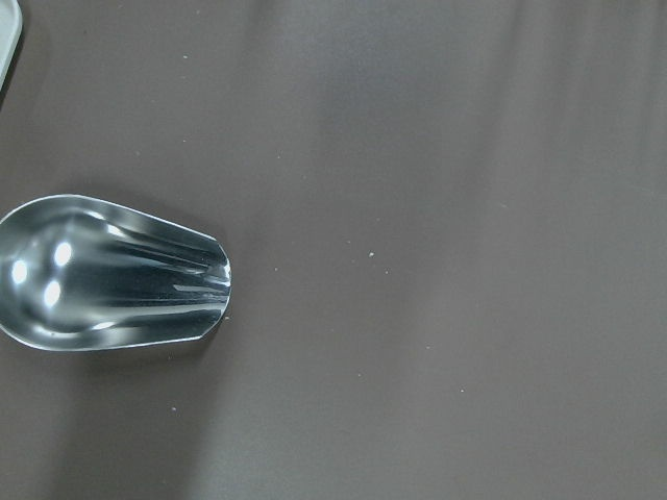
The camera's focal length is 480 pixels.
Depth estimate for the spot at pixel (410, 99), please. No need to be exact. 15 in
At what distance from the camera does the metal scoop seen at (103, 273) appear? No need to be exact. 13 in
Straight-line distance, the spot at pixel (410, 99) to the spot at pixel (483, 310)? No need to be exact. 7 in
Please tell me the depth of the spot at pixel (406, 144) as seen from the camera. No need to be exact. 15 in
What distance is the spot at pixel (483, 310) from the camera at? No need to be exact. 14 in
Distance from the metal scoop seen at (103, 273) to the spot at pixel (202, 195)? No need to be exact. 3 in
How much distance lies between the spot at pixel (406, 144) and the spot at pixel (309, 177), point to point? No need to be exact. 3 in
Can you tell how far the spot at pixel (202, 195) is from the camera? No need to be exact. 14 in
